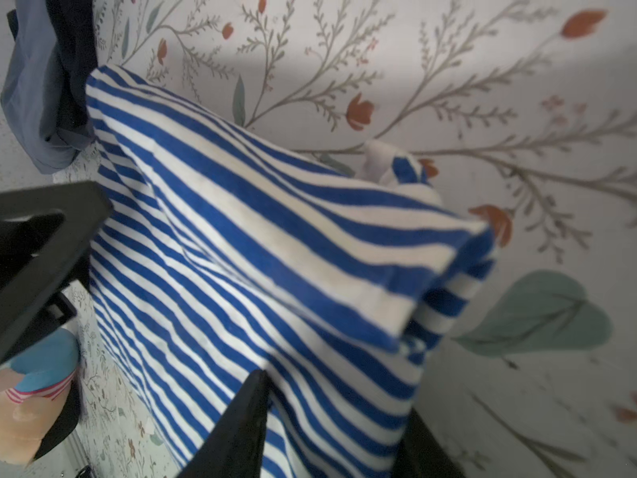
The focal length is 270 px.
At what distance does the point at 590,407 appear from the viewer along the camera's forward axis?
65 millimetres

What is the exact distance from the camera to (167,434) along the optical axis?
0.156 metres

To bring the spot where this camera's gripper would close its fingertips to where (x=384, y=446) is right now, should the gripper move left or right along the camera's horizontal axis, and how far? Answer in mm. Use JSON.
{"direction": "right", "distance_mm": 17}

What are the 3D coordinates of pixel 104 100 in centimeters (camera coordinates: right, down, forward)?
(-10.4, -6.3, 12.9)

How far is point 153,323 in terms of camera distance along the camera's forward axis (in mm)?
147

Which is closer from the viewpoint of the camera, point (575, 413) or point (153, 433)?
point (575, 413)

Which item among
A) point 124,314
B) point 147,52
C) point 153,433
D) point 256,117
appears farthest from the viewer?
point 153,433

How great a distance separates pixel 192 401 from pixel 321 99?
5.81 inches

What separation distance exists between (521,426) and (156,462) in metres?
0.301

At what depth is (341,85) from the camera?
0.332ft

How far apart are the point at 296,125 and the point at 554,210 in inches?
3.71

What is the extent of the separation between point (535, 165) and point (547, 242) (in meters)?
0.019

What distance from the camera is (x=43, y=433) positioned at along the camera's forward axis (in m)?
0.379

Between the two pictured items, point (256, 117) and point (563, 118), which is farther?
point (256, 117)

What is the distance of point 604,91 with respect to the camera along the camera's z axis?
6.0 cm

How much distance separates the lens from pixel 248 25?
0.131m

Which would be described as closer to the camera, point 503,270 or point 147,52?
point 503,270

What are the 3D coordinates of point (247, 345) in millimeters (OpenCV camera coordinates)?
(-30, 42, 113)

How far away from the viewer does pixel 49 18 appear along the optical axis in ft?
0.864

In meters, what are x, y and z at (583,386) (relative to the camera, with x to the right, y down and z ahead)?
(0.065, 0.034, 0.066)

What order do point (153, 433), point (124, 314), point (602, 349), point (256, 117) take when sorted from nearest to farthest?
point (602, 349), point (256, 117), point (124, 314), point (153, 433)

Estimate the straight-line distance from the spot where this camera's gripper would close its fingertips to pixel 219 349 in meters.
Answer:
0.054

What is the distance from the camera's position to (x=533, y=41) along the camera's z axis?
67 millimetres

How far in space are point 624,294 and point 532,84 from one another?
0.169 feet

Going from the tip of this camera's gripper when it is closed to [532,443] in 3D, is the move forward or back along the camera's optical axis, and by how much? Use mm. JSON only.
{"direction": "back", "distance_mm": 23}

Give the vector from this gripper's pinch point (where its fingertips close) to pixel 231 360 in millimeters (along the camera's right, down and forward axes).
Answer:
(-40, 1, 23)

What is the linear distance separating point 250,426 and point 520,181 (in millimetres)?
96
